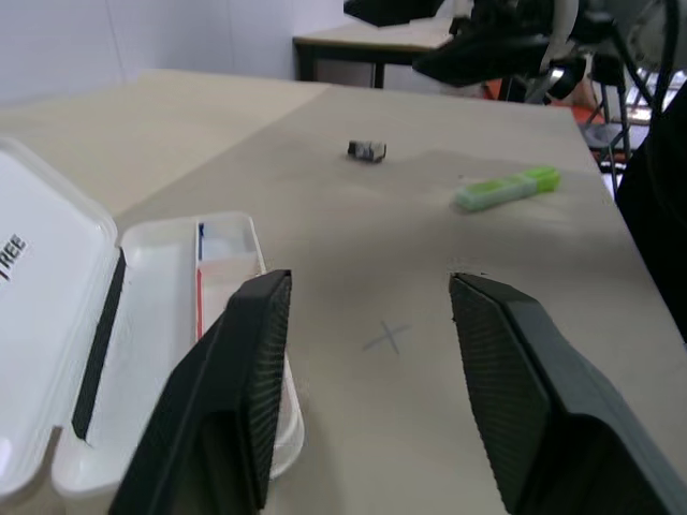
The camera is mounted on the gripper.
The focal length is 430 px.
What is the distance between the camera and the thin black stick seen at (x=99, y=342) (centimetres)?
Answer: Depth: 19.5 cm.
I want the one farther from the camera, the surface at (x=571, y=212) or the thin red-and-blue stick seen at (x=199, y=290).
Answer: The surface at (x=571, y=212) is farther.
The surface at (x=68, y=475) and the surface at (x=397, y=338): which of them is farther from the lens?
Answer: It's the surface at (x=397, y=338).
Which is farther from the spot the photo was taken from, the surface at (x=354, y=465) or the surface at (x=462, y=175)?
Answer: The surface at (x=462, y=175) is more distant.
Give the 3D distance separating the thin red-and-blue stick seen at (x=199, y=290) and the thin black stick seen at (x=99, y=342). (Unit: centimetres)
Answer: About 5.2 cm apart.
